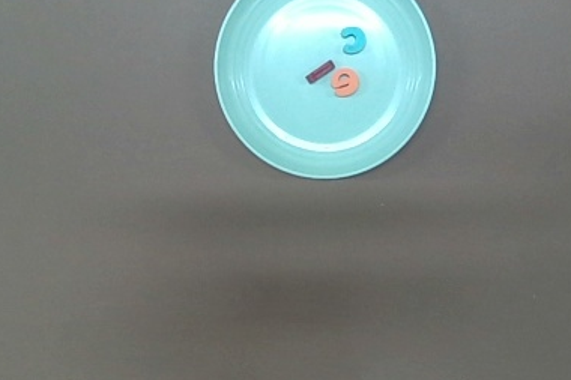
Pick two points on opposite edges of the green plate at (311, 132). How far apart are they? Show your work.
Actual span ≈ 19.6 cm
Edges: (215, 66), (435, 66)
Apparent span = 435 - 215 = 220 px
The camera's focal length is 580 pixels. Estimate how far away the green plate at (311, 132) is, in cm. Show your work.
Depth = focal length * actual span / apparent span = 580 * 19.6 / 220 = 51.7 cm
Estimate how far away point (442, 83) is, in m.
0.54
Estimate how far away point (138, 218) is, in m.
0.57
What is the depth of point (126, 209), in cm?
57.3
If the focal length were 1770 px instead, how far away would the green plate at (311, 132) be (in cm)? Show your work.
Depth = focal length * actual span / apparent span = 1770 * 19.6 / 220 = 157.7 cm
